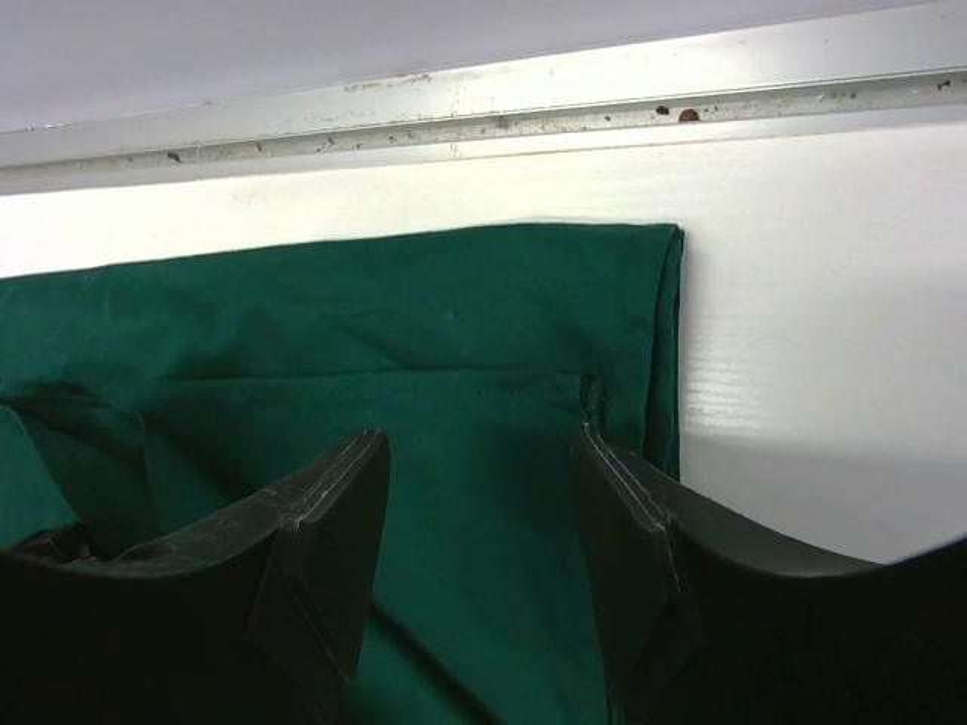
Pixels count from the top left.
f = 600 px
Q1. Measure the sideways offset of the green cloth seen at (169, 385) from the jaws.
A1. left: 12.5 cm

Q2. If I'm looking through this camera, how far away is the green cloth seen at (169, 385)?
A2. approx. 24.3 cm

